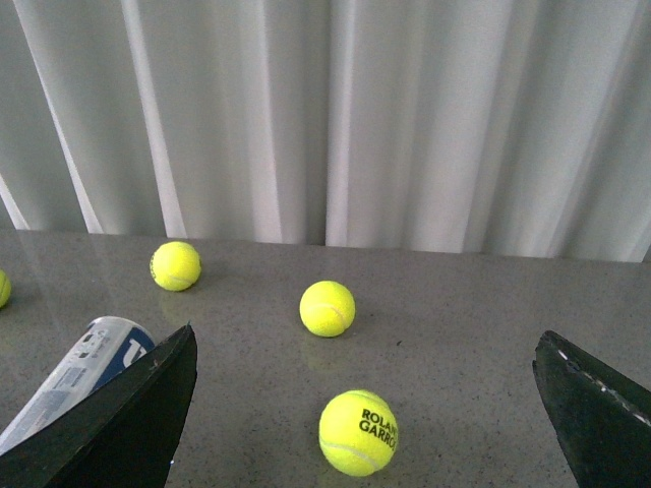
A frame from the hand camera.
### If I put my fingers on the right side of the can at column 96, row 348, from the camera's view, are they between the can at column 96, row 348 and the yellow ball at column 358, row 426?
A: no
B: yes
B

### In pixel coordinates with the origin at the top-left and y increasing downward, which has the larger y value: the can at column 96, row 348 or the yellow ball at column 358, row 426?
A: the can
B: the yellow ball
B

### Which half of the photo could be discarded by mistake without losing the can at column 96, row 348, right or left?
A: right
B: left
A

